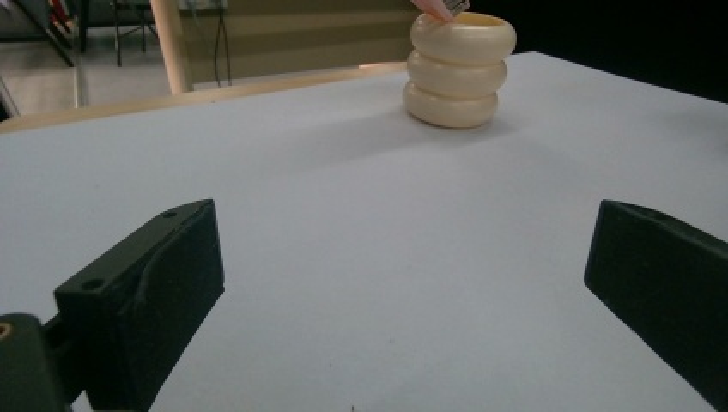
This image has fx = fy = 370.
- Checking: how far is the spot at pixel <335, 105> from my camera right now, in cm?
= 43.4
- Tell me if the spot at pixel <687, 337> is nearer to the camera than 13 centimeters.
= yes
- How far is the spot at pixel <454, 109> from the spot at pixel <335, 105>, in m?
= 0.138
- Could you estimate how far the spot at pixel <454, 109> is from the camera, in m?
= 0.375
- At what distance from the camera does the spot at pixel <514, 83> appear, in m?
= 0.534
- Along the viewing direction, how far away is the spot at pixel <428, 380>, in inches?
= 6.6
